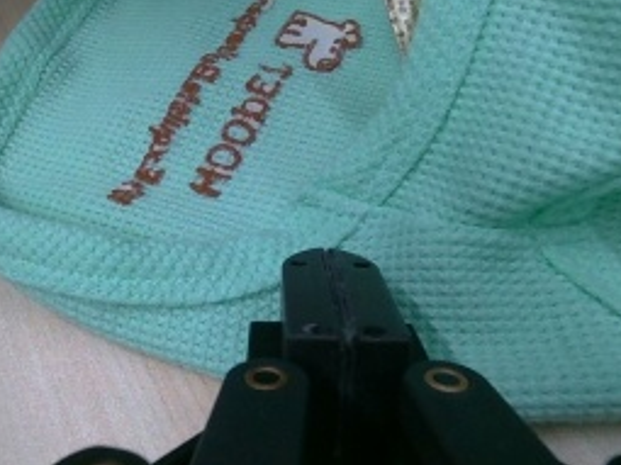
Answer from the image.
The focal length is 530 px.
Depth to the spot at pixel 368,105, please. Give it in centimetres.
Looks like 14.6 cm.

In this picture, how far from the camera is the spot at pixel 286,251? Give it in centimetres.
Approximately 9.9 cm.

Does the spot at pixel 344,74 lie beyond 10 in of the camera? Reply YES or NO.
NO

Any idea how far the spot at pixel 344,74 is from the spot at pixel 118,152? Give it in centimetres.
That's roughly 6.8 cm.

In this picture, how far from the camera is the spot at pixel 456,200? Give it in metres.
Roughly 0.095 m.

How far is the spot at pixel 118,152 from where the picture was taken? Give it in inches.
Somewhere near 5.8 in.

